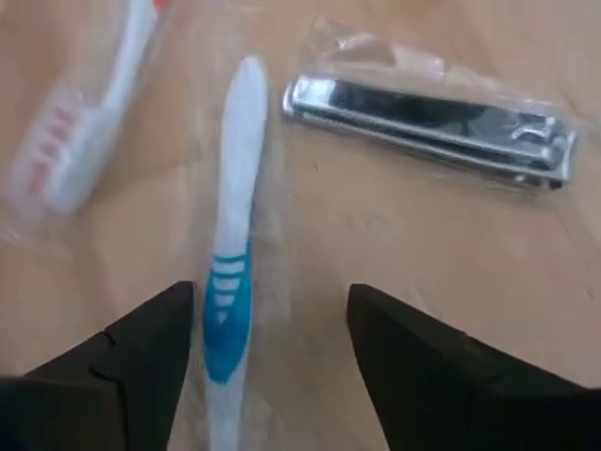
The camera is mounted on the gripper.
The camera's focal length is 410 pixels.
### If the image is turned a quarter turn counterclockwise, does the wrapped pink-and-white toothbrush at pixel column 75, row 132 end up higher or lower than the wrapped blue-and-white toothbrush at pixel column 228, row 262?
Lower.

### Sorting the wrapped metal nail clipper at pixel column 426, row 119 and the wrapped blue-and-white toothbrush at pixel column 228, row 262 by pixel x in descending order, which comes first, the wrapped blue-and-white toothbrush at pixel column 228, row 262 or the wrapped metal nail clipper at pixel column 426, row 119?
The wrapped metal nail clipper.

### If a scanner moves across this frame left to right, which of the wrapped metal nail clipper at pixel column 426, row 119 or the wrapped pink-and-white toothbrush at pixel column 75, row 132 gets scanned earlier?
The wrapped pink-and-white toothbrush.

